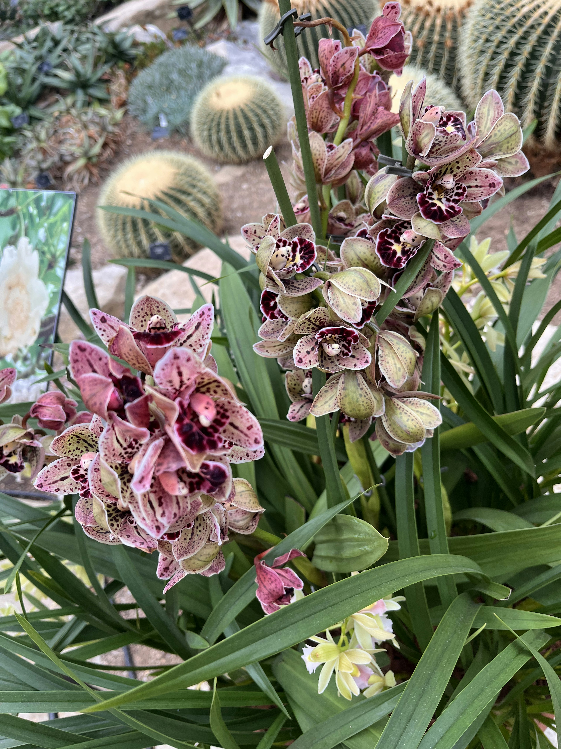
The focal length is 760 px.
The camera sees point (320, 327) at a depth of 20.7 inches.
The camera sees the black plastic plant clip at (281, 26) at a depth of 19.2 inches.
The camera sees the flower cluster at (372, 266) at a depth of 21.1 inches.
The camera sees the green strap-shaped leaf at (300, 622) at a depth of 19.3 inches.
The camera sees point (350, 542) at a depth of 23.3 inches.
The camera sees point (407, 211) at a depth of 20.2 inches.
